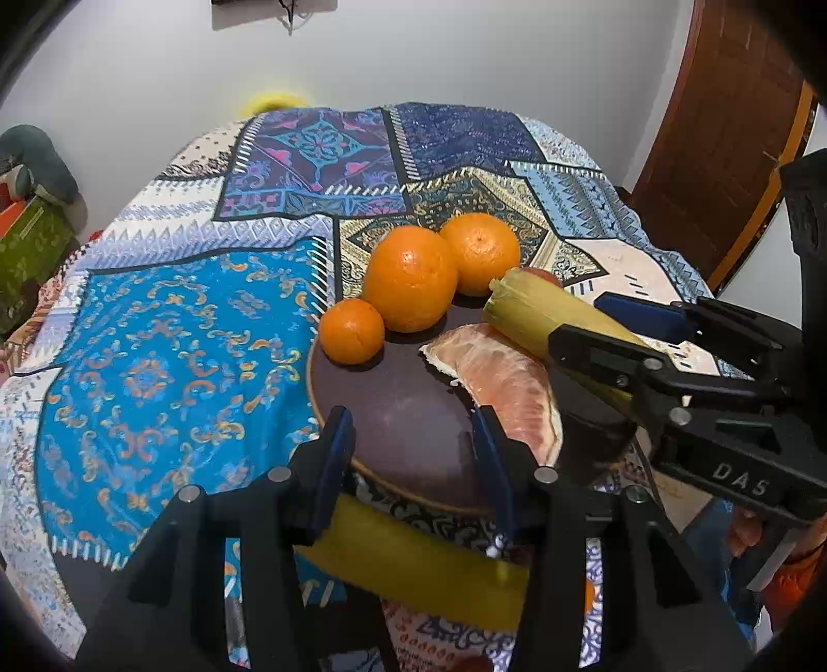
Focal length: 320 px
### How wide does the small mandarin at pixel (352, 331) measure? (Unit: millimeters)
approx. 36 millimeters

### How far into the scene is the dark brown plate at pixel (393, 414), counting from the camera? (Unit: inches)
approx. 6.1 inches

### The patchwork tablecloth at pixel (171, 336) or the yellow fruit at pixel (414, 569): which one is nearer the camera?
the yellow fruit

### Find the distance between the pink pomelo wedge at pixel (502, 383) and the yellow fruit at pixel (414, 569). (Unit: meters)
approx. 0.093 meters

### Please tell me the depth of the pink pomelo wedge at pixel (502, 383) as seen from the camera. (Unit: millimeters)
approx. 147 millimeters

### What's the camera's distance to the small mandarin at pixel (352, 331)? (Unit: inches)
approx. 6.5 inches

